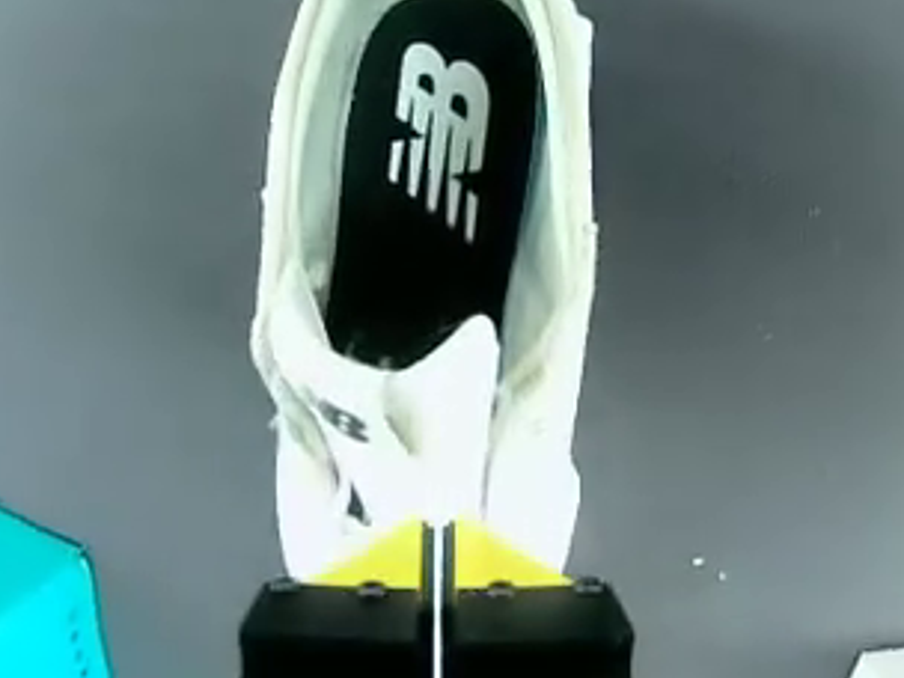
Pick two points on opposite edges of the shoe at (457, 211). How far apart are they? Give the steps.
Real span ≈ 8.3 cm
Edge pixels: (263, 211), (590, 211)
Apparent span = 590 - 263 = 327 px
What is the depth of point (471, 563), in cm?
9.6
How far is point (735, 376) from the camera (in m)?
0.22
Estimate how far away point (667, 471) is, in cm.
23.0
